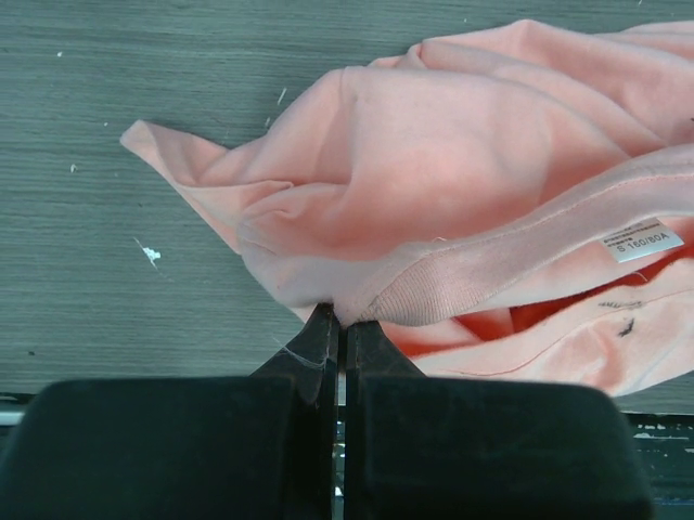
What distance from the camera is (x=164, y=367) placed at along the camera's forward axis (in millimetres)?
284

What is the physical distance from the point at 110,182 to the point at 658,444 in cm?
41.8

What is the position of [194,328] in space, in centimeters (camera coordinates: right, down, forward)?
(-10.0, 4.4, 28.0)

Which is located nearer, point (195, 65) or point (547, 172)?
point (547, 172)

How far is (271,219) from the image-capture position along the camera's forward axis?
21.6 cm

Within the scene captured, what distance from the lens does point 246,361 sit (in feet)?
0.935

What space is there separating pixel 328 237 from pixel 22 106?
20.6 cm

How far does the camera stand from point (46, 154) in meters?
0.257

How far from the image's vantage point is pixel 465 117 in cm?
20.5

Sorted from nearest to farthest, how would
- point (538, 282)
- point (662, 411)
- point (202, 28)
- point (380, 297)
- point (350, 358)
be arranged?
point (350, 358) < point (380, 297) < point (538, 282) < point (202, 28) < point (662, 411)

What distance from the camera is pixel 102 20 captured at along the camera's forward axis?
0.245 metres

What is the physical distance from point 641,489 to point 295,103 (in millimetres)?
209

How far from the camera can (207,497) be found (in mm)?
29

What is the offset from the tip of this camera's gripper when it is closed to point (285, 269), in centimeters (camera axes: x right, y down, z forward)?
(-2.1, -1.4, 1.3)

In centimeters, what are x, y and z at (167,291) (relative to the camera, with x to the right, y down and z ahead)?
(-11.6, 2.0, 27.5)

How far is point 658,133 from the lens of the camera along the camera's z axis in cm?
22.8

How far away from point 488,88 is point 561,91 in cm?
4.2

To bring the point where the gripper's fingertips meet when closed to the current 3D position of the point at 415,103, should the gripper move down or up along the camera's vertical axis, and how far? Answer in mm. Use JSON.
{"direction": "up", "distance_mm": 92}

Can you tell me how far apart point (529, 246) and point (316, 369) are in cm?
11.1

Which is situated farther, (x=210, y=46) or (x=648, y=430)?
(x=648, y=430)

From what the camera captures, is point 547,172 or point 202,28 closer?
point 547,172

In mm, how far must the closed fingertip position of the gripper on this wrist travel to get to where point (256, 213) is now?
93

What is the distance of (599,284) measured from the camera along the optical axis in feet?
0.670

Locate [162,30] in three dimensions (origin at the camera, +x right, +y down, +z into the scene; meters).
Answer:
(-0.109, -0.136, 0.247)

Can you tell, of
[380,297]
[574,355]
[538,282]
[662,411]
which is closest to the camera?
[380,297]

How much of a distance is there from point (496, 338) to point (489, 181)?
0.080 metres

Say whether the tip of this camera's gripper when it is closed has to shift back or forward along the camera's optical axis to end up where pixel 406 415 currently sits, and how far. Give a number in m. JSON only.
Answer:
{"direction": "back", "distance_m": 0.116}
